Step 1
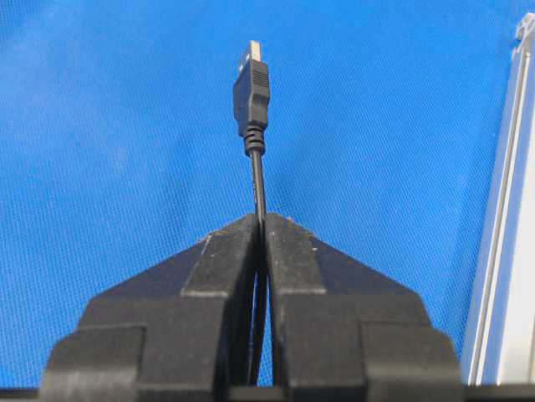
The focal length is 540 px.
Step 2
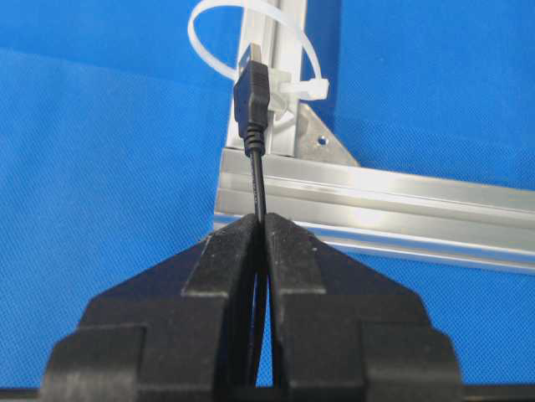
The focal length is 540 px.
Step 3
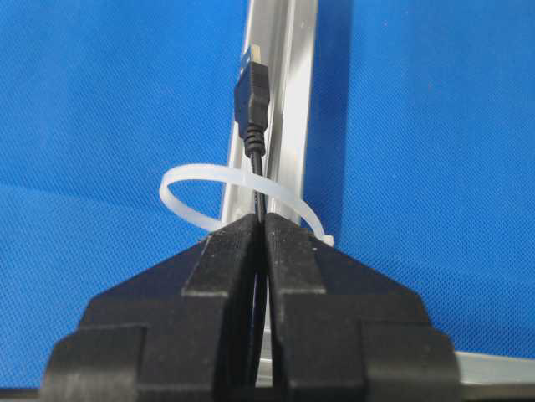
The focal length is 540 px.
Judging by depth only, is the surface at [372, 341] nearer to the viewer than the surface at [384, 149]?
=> yep
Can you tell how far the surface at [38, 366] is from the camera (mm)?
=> 201 mm
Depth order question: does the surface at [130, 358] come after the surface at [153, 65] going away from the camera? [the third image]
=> nope
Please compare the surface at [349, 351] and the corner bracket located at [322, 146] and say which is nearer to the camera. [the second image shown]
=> the surface at [349, 351]
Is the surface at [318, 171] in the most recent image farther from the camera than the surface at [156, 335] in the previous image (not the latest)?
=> yep
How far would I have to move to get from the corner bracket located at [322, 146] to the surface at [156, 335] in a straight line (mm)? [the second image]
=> 171 mm
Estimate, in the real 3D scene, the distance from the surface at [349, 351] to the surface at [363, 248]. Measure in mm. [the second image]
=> 159 mm
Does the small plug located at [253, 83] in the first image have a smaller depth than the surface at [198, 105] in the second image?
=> yep
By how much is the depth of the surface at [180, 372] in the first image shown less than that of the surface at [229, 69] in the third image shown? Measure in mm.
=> 184 mm
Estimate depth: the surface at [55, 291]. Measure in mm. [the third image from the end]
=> 202 mm
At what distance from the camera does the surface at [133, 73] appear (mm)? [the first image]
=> 255 mm
